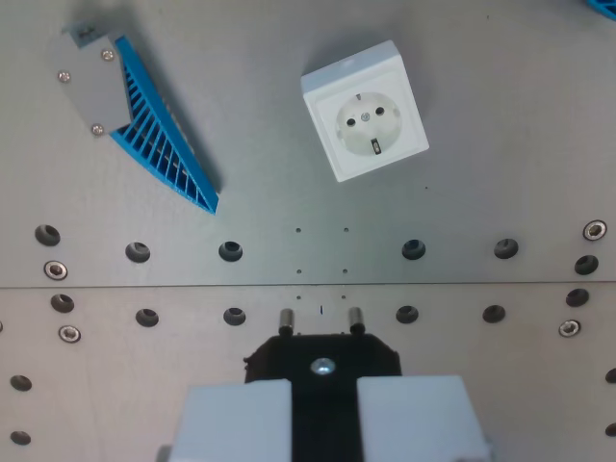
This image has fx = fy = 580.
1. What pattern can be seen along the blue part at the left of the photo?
It has a row of slanted ribs with open gaps between them.
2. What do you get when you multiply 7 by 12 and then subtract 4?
The result is 80, because 7 times 12 is 84 and 84 minus 4 is 80.
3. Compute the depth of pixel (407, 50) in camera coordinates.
0.379 metres
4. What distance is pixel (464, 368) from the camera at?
0.502 metres
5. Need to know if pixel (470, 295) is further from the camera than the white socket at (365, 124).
Yes
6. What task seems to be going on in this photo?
A gripper seems to be positioned over a metal work surface, perhaps to handle the white power socket.
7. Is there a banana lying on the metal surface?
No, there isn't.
